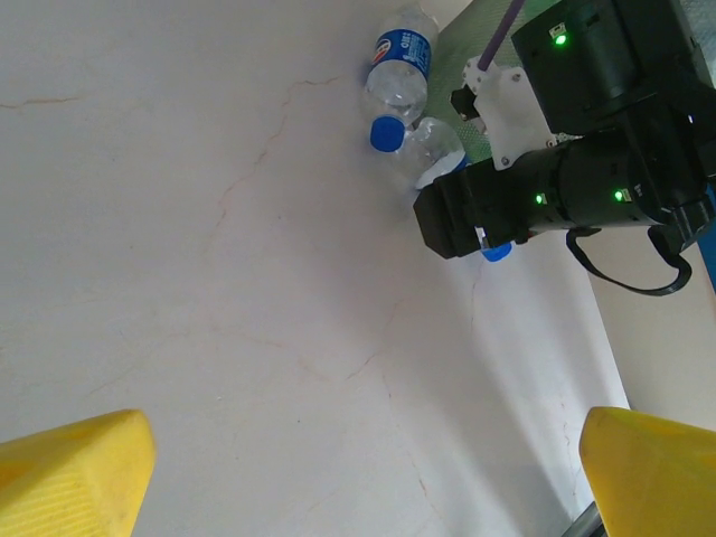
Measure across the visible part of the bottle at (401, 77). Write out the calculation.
Actual size ~ 5.3 cm
Endpoints: (371, 69), (427, 84)
Size in pixels = sqrt((427 - 371)**2 + (84 - 69)**2) = 58 px
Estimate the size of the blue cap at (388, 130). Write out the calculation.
Actual size ~ 3.0 cm
Endpoints: (384, 151), (391, 117)
Size in pixels = sqrt((391 - 384)**2 + (151 - 117)**2) = 35 px
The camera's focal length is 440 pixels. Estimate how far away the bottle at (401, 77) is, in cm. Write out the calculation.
Depth = focal length * actual size / size in pixels = 440 * 5.3 / 58 = 40.2 cm
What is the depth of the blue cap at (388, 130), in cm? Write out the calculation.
Depth = focal length * actual size / size in pixels = 440 * 3.0 / 35 = 37.7 cm
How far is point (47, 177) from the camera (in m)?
0.237
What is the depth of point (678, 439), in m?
0.074
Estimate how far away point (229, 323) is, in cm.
28.1
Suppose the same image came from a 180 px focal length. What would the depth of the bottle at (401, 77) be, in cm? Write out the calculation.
Depth = focal length * actual size / size in pixels = 180 * 5.3 / 58 = 16.4 cm
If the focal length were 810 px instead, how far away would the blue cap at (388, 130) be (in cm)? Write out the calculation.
Depth = focal length * actual size / size in pixels = 810 * 3.0 / 35 = 69.4 cm
